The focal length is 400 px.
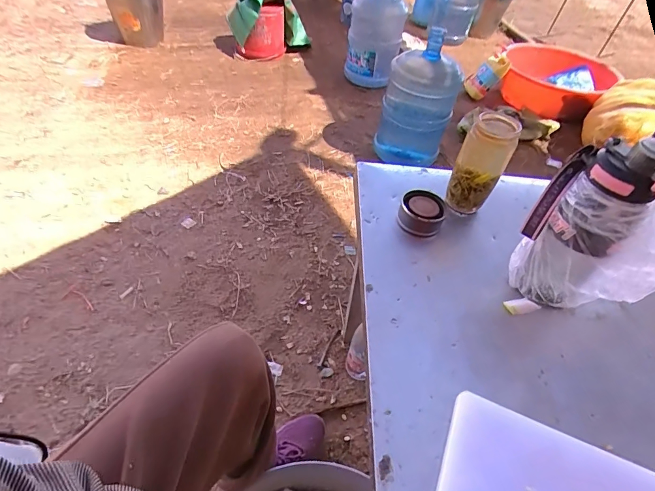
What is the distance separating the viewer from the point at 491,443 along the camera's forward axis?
0.39 meters

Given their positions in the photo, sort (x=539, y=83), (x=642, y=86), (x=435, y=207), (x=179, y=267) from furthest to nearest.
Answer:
(x=539, y=83), (x=642, y=86), (x=179, y=267), (x=435, y=207)

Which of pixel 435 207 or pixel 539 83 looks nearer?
pixel 435 207

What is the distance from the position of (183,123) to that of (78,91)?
20.57 inches

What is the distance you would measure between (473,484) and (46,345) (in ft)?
3.27

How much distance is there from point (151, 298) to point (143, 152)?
0.74 metres

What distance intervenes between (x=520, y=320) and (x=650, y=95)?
6.441ft

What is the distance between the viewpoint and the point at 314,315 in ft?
3.59

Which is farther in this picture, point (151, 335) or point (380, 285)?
point (151, 335)

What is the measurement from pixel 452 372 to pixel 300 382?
572 millimetres

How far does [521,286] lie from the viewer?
53.3 cm

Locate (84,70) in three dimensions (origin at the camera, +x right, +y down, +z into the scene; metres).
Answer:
(-1.224, -0.883, 1.997)

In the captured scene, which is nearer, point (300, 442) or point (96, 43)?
point (300, 442)

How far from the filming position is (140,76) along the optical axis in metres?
1.90

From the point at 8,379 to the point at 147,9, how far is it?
6.338 feet

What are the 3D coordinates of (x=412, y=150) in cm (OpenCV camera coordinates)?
(35.0, -39.1, 164.3)

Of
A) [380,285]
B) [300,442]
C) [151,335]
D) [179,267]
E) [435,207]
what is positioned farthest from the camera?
[179,267]

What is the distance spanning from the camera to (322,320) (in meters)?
1.08

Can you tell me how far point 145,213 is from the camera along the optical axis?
1.27m

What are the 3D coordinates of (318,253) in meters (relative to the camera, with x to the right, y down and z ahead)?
(-0.028, 0.026, 1.238)

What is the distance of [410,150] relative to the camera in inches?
64.78

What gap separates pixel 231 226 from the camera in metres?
1.27

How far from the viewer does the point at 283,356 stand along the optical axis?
993 mm
